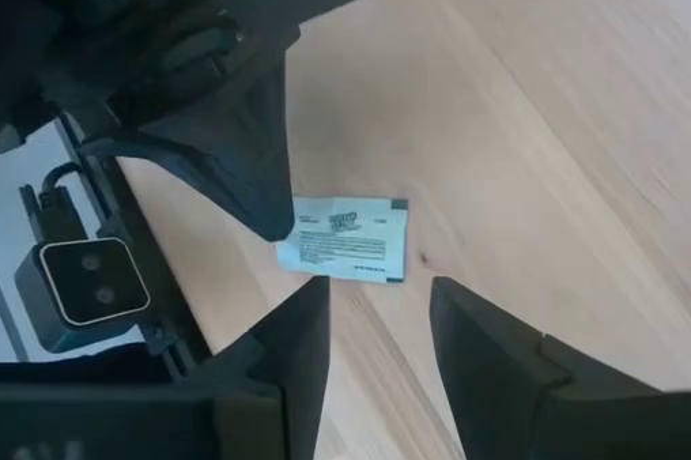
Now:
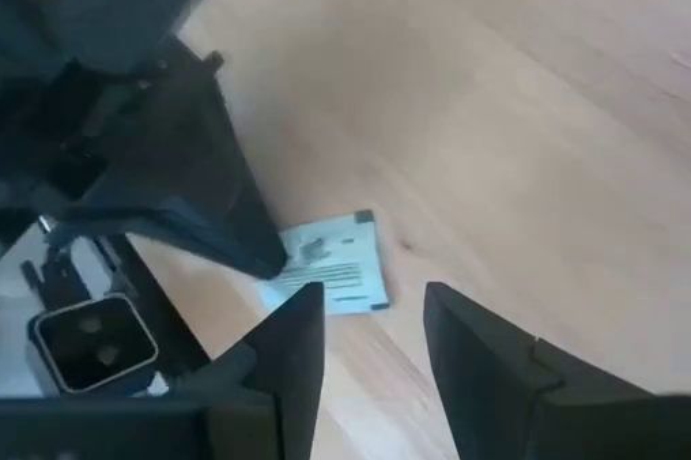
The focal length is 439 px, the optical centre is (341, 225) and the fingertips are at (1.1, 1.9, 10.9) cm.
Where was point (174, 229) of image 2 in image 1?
[207, 174]
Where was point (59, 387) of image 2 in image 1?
[61, 317]
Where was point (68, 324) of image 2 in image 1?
[71, 258]
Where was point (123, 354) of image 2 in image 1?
[117, 297]
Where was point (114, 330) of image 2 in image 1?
[111, 271]
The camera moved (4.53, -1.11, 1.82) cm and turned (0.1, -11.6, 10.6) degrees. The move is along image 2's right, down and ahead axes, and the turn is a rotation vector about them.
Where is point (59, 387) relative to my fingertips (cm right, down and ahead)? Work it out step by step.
In image 1: (61, 317)
Lens distortion: small
With the camera's turn undone = (61, 317) rotated by (-0.1, 11.6, -10.6) degrees = (191, 347)
Shift in x = 191 - 59 = 132 px
Pixels from centre = 191 - 341 = -150 px
Depth = (focal length * move right - pixels from centre * move ahead) / shift = (439 * 4.53 - (-150) * 1.82) / 132 = (1988.67 - (-273)) / 132 = 2261.67 / 132 = 17.1 cm
Right of the camera: about -11.2 cm
Down from the camera: about 6.4 cm
Offset = (right, down, depth) - fingertips = (-11.2, 6.4, 17.1) - (1.1, 1.9, 10.9) = (-12.3, 4.5, 6.2) cm
Would closing now pinch that exact spot? no
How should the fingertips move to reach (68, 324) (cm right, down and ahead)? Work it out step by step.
In image 1: (71, 258)
Lens distortion: small
With the camera's turn undone = (71, 258) rotated by (-0.1, 11.6, -10.6) degrees = (190, 293)
Shift in x = 190 - 68 = 122 px
Pixels from centre = 190 - 341 = -151 px
Depth = (focal length * move right - pixels from centre * move ahead) / shift = (439 * 4.53 - (-151) * 1.82) / 122 = (1988.67 - (-274.82)) / 122 = 2263.49 / 122 = 18.6 cm
Right of the camera = (x - centre x) * depth / focal length = (68 - 341) * 18.6 / 439 = -11.6 cm
Down from the camera = (y - centre y) * depth / focal length = (324 - 225) * 18.6 / 439 = 4.2 cm
Offset = (right, down, depth) - fingertips = (-11.6, 4.2, 18.6) - (1.1, 1.9, 10.9) = (-12.7, 2.3, 7.7) cm
Would closing now pinch that exact spot? no
